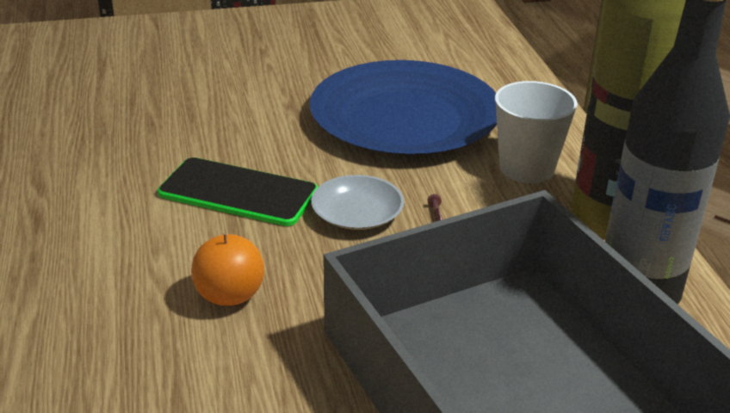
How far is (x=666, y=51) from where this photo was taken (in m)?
0.820

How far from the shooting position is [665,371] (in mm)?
755

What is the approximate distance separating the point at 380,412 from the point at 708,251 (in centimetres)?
145.7

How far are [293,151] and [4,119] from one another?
34.4 centimetres

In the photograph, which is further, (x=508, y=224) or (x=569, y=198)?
(x=569, y=198)

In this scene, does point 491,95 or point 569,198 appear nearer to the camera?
point 569,198

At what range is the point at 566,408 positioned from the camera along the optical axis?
2.471ft

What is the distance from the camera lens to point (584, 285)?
82.8 cm

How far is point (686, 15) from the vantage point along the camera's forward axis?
0.725 meters

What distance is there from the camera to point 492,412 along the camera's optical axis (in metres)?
0.748

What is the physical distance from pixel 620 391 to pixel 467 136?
1.275 ft

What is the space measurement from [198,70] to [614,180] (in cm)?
57.0

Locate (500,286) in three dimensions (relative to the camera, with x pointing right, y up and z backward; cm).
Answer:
(12.3, -7.3, -87.4)

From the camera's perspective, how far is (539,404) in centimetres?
75.6

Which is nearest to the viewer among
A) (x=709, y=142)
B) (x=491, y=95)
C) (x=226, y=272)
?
(x=709, y=142)

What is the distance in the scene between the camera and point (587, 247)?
80.9cm

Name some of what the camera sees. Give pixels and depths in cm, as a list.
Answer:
- phone (238, 191): 98.5 cm
- plate (405, 106): 114.6 cm

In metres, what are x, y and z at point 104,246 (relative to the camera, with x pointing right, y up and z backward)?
(-0.249, -0.038, -0.919)
